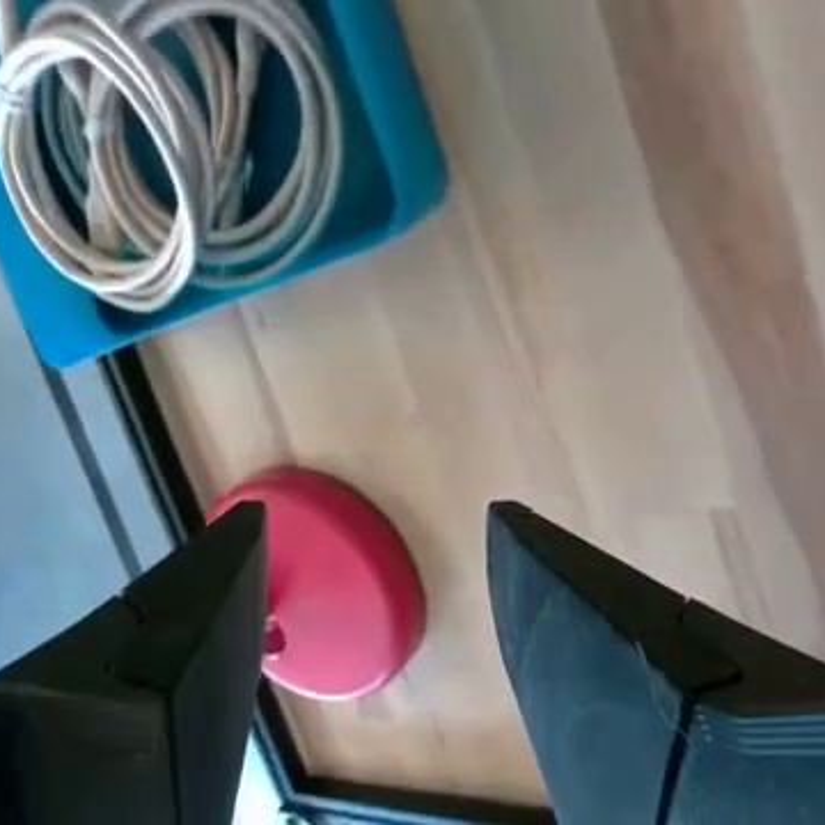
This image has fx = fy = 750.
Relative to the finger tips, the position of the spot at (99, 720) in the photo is lower.
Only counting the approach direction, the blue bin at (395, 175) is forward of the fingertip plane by 7.9 in.
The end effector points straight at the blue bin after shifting 0.7 in right and 1.8 in up.
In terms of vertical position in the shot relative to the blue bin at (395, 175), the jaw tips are further down.
